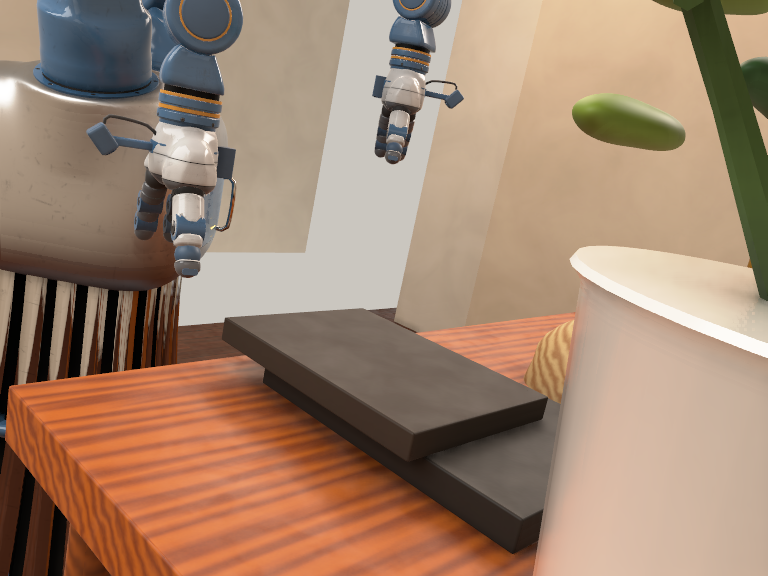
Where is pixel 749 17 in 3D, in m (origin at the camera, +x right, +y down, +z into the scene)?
(1.289, -0.954, 2.377)

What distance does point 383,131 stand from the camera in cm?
107.5

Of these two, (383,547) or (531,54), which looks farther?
(531,54)

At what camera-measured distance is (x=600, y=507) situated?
0.29m

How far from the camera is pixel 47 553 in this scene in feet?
3.39

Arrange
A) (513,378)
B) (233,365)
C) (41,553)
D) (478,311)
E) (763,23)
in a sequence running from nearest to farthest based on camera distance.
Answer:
(233,365), (513,378), (41,553), (763,23), (478,311)

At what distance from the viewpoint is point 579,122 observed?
0.40 meters

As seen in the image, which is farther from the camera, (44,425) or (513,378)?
(513,378)

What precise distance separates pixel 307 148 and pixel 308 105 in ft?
0.97

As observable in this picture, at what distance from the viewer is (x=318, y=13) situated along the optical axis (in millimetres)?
4510

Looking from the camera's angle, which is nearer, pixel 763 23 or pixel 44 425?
pixel 44 425

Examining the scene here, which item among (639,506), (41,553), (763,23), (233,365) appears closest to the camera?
(639,506)

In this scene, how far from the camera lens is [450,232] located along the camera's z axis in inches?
136.30

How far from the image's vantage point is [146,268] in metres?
0.94

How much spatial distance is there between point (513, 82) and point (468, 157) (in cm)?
41.5

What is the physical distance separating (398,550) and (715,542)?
0.795ft

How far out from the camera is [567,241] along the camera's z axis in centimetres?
288.0

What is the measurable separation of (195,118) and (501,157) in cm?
274.7

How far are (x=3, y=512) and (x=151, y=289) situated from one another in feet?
1.34

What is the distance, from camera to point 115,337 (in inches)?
39.18

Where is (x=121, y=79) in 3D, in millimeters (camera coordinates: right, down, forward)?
(-339, -269, 870)

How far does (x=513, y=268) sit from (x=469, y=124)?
80.0 cm

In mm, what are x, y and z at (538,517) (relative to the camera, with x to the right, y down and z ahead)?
(108, 160, 470)
